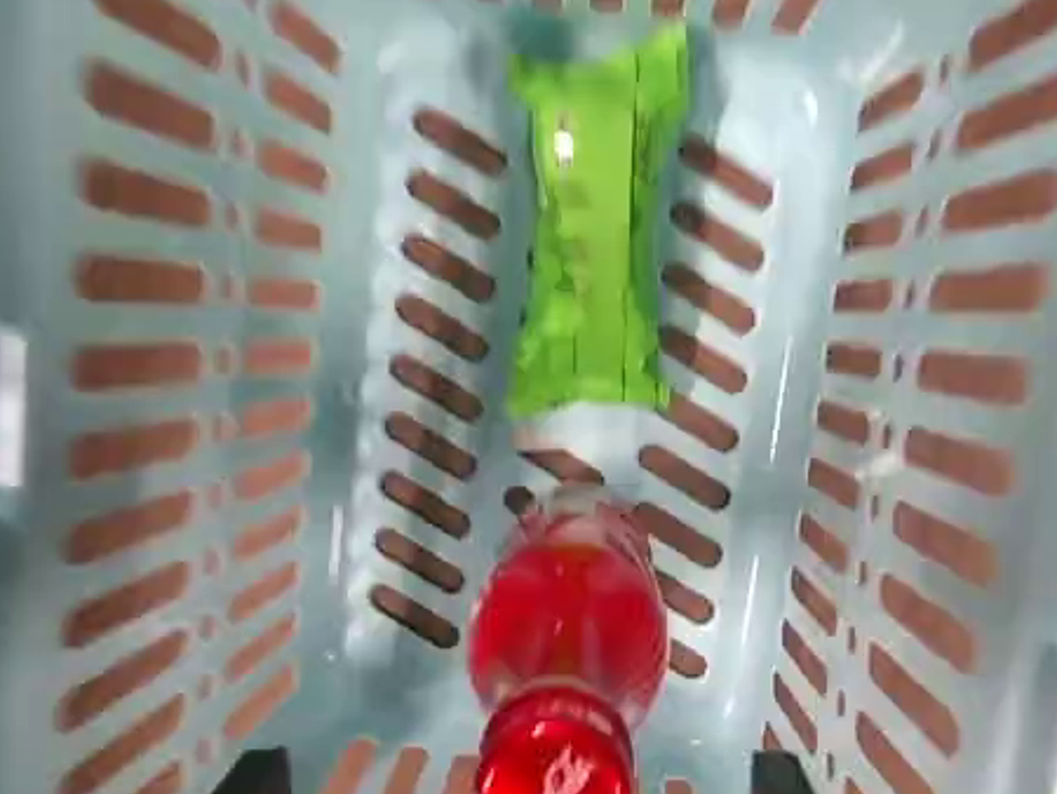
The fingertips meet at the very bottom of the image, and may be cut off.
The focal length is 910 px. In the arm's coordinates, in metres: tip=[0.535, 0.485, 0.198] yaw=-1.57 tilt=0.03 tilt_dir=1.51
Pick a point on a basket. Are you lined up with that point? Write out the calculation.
Basket: pixel (189, 212)
Where the gripper would land: (526, 771)
Gap right in the image ≈ -0.088 m
Gap up in the image ≈ 0.106 m
Image right, in the arm's axes = (cos(yaw), sin(yaw)) = (cos(-1.57), sin(-1.57)) = (0.001, -1.000)
Image up, in the arm's axes = (-sin(yaw), cos(yaw)) = (1.000, 0.001)
Move = gap right * image right + gap up * image up = -0.088 * (0.001, -1.000) + 0.106 * (1.000, 0.001) = (0.106, 0.088) m
Goal = tip + move = (0.535, 0.485) + (0.106, 0.088) = (0.641, 0.573) m
Distance to move = sqrt(0.106^2 + 0.088^2) = 0.138 m
Lined up (within 0.02 m)? 0.138 >= 0.02, so no
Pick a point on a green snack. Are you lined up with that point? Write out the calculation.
Green snack: pixel (607, 118)
Where the gripper would land: (526, 771)
Gap right in the image ≈ 0.014 m
Gap up in the image ≈ 0.142 m
Image right, in the arm's axes = (cos(yaw), sin(yaw)) = (cos(-1.57), sin(-1.57)) = (0.001, -1.000)
Image up, in the arm's axes = (-sin(yaw), cos(yaw)) = (1.000, 0.001)
Move = gap right * image right + gap up * image up = 0.014 * (0.001, -1.000) + 0.142 * (1.000, 0.001) = (0.142, -0.014) m
Goal = tip + move = (0.535, 0.485) + (0.142, -0.014) = (0.677, 0.471) m
Distance to move = sqrt(0.142^2 + (-0.014)^2) = 0.143 m
Lined up (within 0.02 m)? 0.143 >= 0.02, so no
